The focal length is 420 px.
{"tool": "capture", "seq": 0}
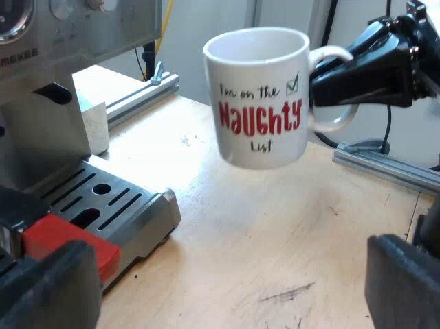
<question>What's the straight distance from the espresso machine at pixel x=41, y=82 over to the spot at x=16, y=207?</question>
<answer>9.2 cm</answer>
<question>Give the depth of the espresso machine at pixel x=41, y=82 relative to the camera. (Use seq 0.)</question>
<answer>26.8 cm</answer>
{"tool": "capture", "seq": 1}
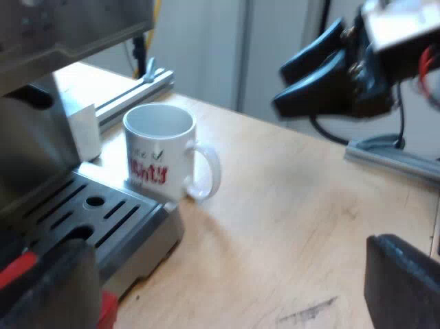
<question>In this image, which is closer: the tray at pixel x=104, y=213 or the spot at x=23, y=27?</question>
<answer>The spot at x=23, y=27</answer>
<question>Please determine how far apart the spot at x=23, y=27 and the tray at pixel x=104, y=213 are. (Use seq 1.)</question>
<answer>21.3 cm</answer>
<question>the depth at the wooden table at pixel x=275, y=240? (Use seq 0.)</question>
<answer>50.2 cm</answer>
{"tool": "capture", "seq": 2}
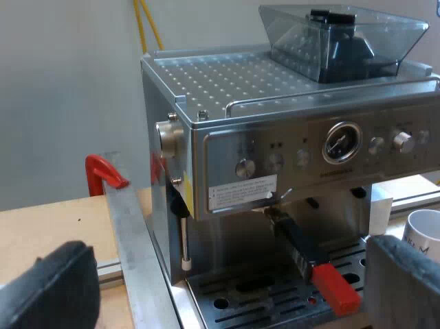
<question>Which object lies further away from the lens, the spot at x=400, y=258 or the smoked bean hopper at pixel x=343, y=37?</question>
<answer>The smoked bean hopper at pixel x=343, y=37</answer>
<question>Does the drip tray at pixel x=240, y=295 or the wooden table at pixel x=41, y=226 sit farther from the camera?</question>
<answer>The wooden table</answer>
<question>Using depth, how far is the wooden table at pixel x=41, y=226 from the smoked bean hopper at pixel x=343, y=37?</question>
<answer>61.2 cm</answer>
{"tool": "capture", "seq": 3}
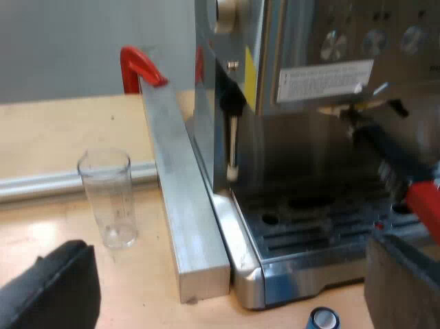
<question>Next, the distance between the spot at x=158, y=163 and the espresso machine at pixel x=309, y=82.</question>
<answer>28.8 cm</answer>
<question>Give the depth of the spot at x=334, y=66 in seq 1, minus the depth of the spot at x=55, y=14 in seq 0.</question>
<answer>6.6 cm</answer>
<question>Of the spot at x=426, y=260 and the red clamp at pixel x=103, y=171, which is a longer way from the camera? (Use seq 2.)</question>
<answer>The red clamp at pixel x=103, y=171</answer>
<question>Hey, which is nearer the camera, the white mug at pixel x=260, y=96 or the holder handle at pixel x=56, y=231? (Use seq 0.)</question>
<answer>The holder handle</answer>
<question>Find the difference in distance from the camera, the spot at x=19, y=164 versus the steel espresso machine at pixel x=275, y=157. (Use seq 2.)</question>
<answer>60.2 cm</answer>
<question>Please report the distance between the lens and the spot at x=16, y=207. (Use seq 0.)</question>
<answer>21.8 cm</answer>
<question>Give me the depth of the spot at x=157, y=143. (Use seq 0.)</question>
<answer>65.0 cm</answer>
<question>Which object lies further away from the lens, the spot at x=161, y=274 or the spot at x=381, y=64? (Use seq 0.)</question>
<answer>The spot at x=161, y=274</answer>
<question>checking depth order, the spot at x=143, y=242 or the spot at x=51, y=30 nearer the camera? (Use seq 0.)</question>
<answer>The spot at x=51, y=30</answer>
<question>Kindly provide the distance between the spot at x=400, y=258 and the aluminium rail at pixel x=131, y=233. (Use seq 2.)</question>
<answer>60.4 cm</answer>
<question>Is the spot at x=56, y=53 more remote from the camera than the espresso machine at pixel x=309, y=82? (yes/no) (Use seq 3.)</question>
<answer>Yes</answer>
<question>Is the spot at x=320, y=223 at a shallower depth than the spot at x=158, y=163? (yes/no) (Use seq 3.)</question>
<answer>Yes</answer>
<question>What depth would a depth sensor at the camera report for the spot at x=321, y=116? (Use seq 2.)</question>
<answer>38.9 cm</answer>
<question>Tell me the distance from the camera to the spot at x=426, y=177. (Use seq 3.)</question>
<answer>29.4 cm</answer>
